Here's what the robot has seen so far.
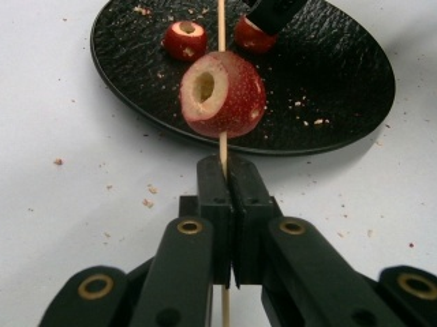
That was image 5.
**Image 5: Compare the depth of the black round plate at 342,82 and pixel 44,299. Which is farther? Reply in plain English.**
The black round plate at 342,82 sits farther back.

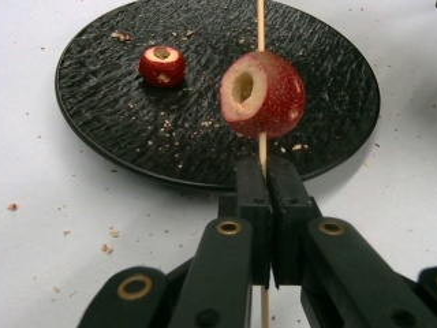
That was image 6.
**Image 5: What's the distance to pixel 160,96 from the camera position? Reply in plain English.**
That's 17.1 centimeters.

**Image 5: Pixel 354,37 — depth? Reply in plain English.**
Around 24.0 centimeters.

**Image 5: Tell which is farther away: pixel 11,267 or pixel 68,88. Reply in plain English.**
Pixel 68,88, I'd say.

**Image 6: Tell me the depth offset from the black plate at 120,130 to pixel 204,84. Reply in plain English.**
About 4.3 centimeters further away.

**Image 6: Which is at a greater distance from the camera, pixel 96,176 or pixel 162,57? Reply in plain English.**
Pixel 162,57, it's more distant.

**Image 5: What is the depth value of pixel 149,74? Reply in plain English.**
18.5 centimeters, roughly.

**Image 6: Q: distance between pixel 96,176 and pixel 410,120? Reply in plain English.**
21.3 centimeters or so.

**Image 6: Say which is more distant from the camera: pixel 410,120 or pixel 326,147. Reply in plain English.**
Pixel 410,120 is more distant.

